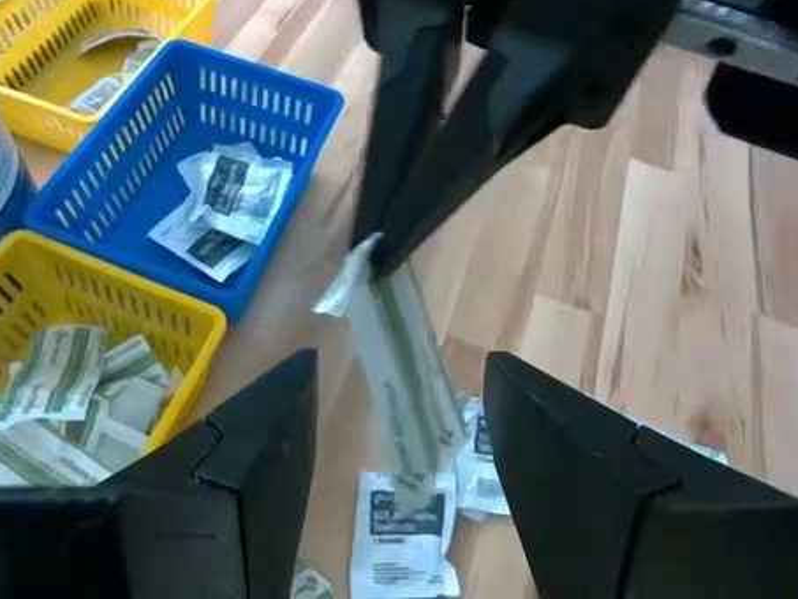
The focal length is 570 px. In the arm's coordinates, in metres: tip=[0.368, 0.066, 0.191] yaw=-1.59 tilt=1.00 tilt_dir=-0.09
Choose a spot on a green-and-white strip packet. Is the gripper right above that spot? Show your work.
Green-and-white strip packet: pixel (406, 379)
Where the gripper would land: (389, 436)
Error right in the image ≈ 0.003 m
Error up in the image ≈ 0.011 m
Image right, in the arm's axes = (cos(yaw), sin(yaw)) = (cos(-1.59), sin(-1.59)) = (-0.019, -1.000)
Image up, in the arm's axes = (-sin(yaw), cos(yaw)) = (1.000, -0.019)
Move = error right · image right + error up · image up = 0.003 · (-0.019, -1.000) + 0.011 · (1.000, -0.019) = (0.011, -0.003) m
Goal = tip + move = (0.368, 0.066) + (0.011, -0.003) = (0.379, 0.063) m
Distance to move = √(0.011² + (-0.003)²) = 0.011 m
Lined up (within 0.02 m)? 0.011 < 0.02, so yes
